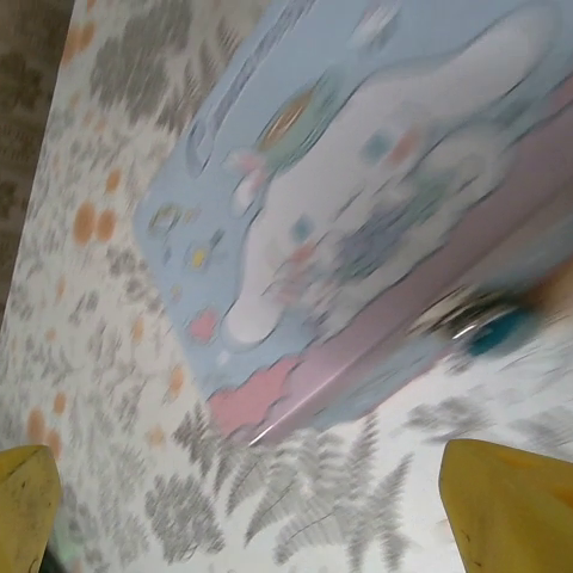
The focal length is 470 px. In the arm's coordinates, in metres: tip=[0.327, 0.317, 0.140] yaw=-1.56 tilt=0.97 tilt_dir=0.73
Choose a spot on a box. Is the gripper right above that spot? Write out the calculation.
Box: pixel (387, 155)
Where the gripper would land: (470, 426)
Error right in the image ≈ 0.013 m (as if seen from straight overhead; perspective puts the point's pixel left of the landing spot)
Error up in the image ≈ 0.081 m
Image right, in the arm's axes = (cos(yaw), sin(yaw)) = (cos(-1.56), sin(-1.56)) = (0.011, -1.000)
Image up, in the arm's axes = (-sin(yaw), cos(yaw)) = (1.000, 0.011)
Move = error right × image right + error up × image up = 0.013 × (0.011, -1.000) + 0.081 × (1.000, 0.011) = (0.081, -0.012) m
Goal = tip + move = (0.327, 0.317) + (0.081, -0.012) = (0.408, 0.305) m
Distance to move = √(0.081² + (-0.012)²) = 0.082 m
Lined up (within 0.02 m)? 0.082 ≥ 0.02, so no
